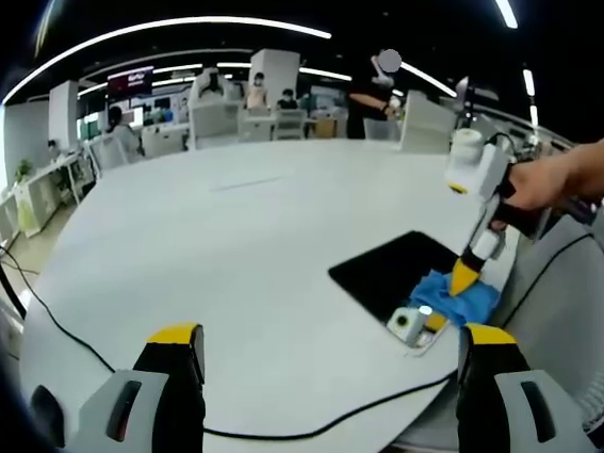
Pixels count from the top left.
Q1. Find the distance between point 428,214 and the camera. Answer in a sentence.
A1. It's about 480 mm away.

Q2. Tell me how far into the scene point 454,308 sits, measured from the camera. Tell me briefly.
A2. Looks like 215 mm.

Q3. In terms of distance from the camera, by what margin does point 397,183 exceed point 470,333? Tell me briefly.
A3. Roughly 594 mm.

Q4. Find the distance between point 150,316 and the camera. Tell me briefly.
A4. Looks like 219 mm.

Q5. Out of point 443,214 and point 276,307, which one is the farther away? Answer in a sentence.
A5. Point 443,214 is farther.

